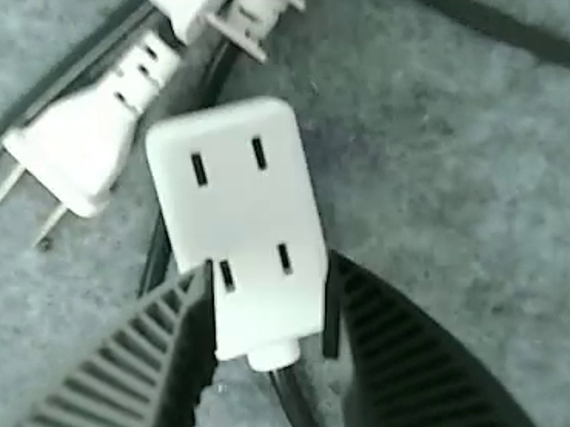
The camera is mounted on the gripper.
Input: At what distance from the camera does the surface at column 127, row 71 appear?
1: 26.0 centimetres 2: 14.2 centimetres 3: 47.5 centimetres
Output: 2
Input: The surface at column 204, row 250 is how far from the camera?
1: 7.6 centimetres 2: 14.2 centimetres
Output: 2
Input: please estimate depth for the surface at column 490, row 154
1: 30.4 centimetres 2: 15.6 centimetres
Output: 2
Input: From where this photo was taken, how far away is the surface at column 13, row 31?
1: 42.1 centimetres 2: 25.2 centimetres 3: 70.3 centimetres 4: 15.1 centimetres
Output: 4
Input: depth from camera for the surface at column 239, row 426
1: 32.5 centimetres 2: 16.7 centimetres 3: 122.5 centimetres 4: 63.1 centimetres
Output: 2
